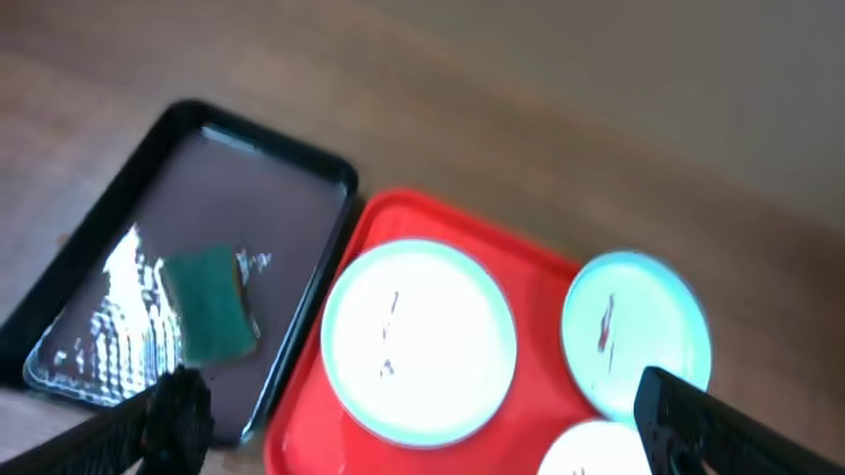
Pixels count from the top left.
### From the tips of the fingers, how far forward along the approach axis is the green sponge near (211,306) (metres)? Number only.
0.212

### What's the lateral misalignment of the black tray near (79,264) relative to the jaws (metres)? Number only. Use signs: + is right.
-0.276

### What's the approach-axis offset to the black tray near (79,264) from the fingertips (metres)? Number only.
0.225

